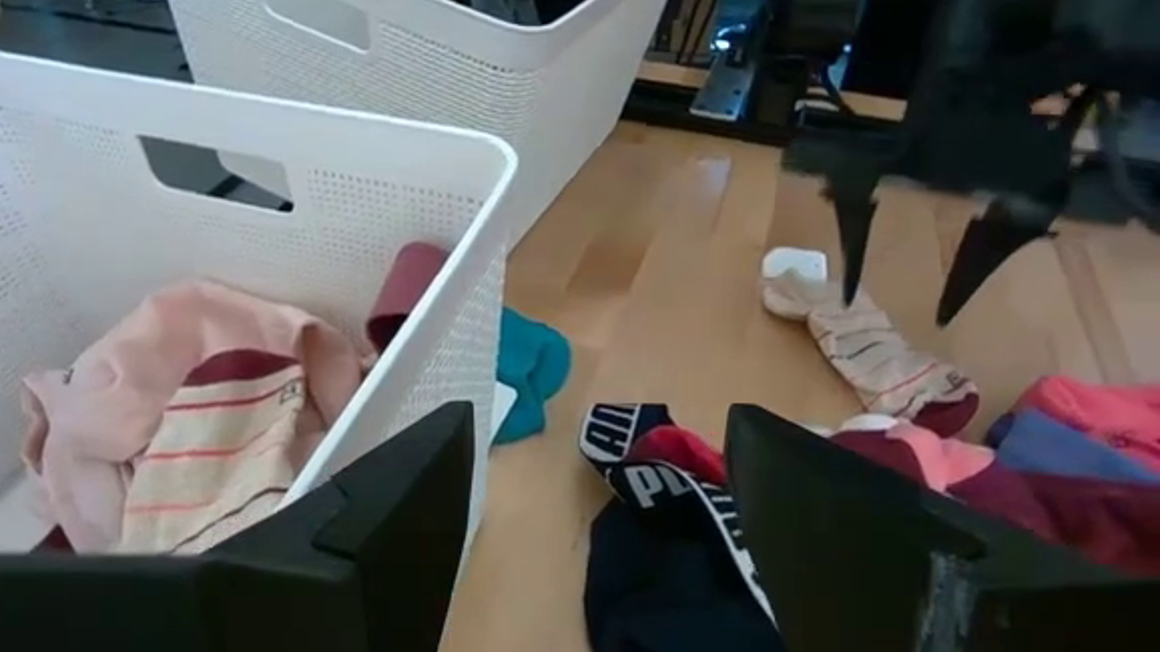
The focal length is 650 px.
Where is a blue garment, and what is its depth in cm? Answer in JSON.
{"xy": [1042, 446], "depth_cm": 36.0}
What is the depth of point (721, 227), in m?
0.57
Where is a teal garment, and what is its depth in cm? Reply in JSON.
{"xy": [532, 372], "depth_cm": 40.9}
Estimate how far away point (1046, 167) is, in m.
0.32
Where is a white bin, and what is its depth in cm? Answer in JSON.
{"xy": [33, 227], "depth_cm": 34.2}
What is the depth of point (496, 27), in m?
0.34
